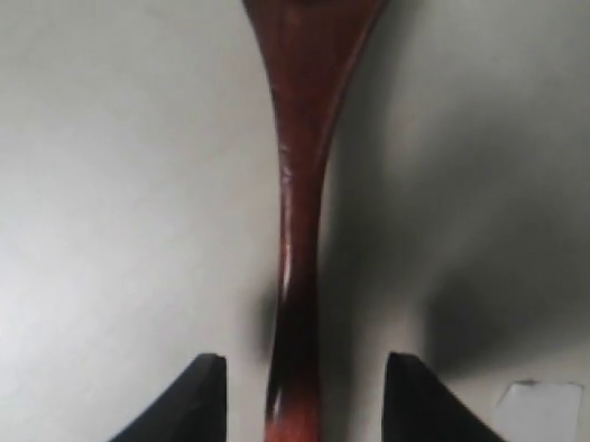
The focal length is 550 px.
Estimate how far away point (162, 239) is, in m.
0.127
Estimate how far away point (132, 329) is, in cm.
13.7
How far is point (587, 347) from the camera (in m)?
0.125
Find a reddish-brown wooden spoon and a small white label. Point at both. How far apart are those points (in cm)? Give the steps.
Reddish-brown wooden spoon: pixel (295, 224), depth ~ 10.9 cm
Small white label: pixel (538, 421), depth ~ 13.4 cm
Offset in the image plane ~ 7.4 cm
Depth offset = 13.4 - 10.9 = 2.5 cm
Distance = sqrt(offset in the image plane**2 + depth offset**2) = sqrt(7.4**2 + 2.5**2) = 7.8 cm
